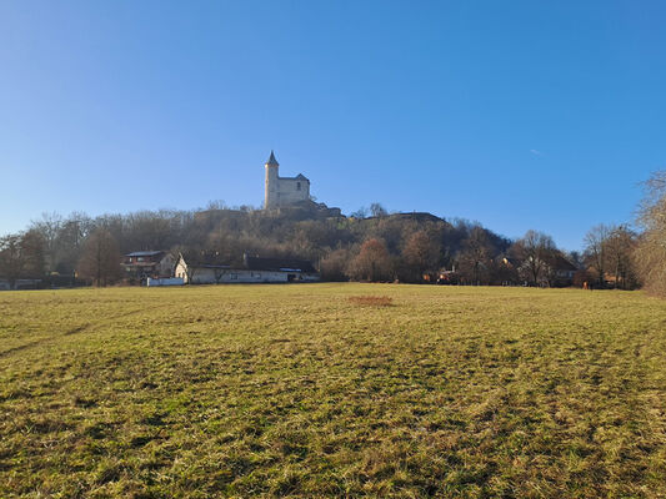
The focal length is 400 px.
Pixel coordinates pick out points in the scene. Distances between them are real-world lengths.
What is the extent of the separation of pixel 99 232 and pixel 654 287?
8395 centimetres

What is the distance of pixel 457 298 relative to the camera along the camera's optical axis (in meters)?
30.9

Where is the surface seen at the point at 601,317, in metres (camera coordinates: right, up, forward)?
(11.82, -3.01, 17.06)

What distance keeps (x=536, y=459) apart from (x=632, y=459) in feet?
3.51

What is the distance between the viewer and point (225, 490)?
371cm

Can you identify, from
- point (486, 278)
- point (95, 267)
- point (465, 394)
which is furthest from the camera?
point (486, 278)

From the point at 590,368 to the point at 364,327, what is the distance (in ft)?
23.8

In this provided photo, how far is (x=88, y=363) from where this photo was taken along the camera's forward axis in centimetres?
902

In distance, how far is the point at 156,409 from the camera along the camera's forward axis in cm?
600

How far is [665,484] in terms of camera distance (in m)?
3.73

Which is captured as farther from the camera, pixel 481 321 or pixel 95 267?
pixel 95 267

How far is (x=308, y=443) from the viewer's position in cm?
467

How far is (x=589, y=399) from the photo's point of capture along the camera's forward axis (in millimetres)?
6172

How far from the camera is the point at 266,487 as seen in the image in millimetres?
3748

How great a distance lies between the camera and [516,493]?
362cm

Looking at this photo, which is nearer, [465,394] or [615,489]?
[615,489]

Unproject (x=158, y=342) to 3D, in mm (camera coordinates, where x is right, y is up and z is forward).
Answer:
(-5026, -2697, 11582)

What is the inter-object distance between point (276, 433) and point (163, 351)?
21.3 feet

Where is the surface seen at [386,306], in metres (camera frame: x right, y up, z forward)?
(3.27, -3.45, 23.78)

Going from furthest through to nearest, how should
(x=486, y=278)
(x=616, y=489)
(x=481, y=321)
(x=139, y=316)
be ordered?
(x=486, y=278), (x=139, y=316), (x=481, y=321), (x=616, y=489)

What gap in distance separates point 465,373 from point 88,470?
251 inches

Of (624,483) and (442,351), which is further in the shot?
(442,351)

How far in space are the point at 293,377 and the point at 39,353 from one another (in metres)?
7.12
